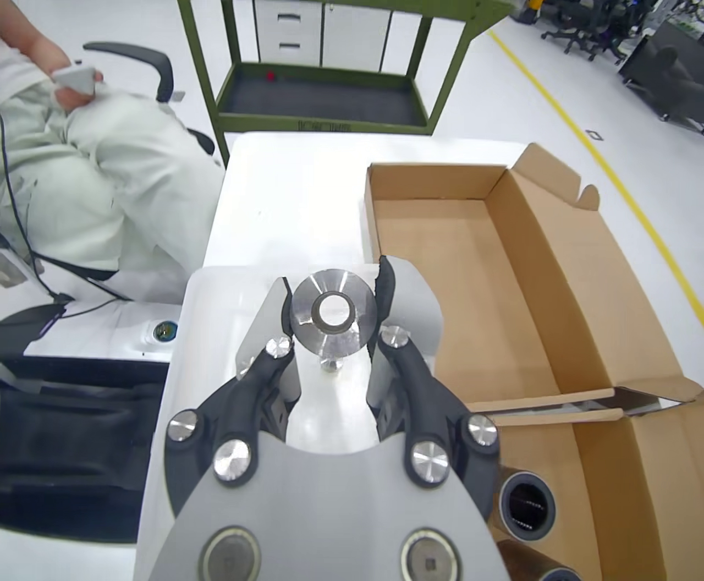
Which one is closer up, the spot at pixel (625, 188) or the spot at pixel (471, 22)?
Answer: The spot at pixel (471, 22).
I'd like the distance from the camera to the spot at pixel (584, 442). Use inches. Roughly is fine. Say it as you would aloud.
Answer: Ten inches.
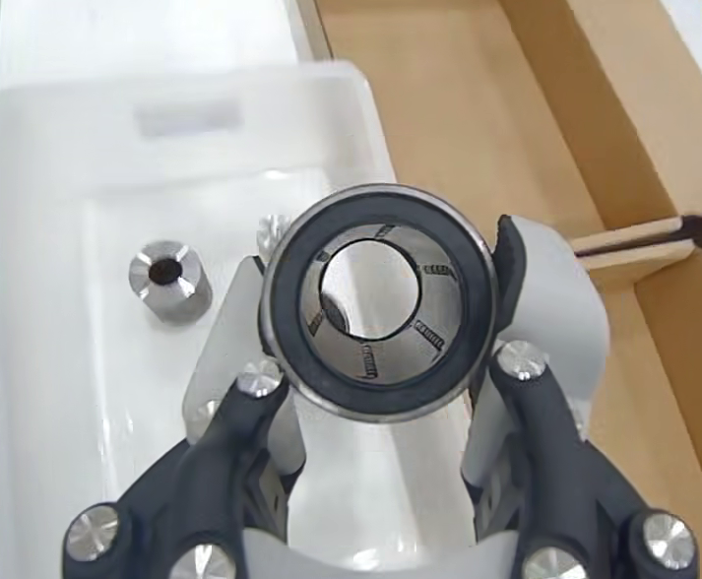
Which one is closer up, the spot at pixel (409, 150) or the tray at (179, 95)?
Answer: The tray at (179, 95).
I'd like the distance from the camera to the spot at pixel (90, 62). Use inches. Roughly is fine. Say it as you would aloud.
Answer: Fourteen inches.
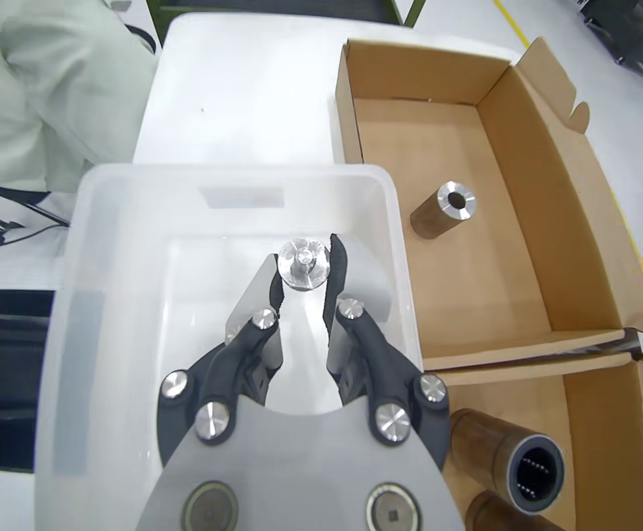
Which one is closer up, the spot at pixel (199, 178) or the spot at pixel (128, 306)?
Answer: The spot at pixel (199, 178).
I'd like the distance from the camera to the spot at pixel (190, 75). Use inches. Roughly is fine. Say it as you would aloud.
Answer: Twelve inches.
